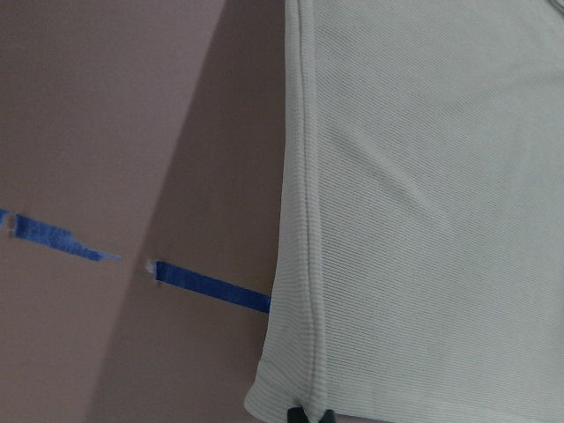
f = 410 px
Can you estimate how far the spot at (x=439, y=136) is from the spot at (x=327, y=291) (inches)? Answer in JSON. -> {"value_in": 5.7}
The spot at (x=327, y=291) closer than the spot at (x=439, y=136)? Answer in JSON. -> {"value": true}
How far back is the spot at (x=500, y=404) relative to the spot at (x=7, y=111), as seen by the camera (inches)? Answer in JSON. -> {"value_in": 5.5}
What's the camera's distance to the spot at (x=257, y=168) (inches)? Answer in JSON. -> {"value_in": 9.5}
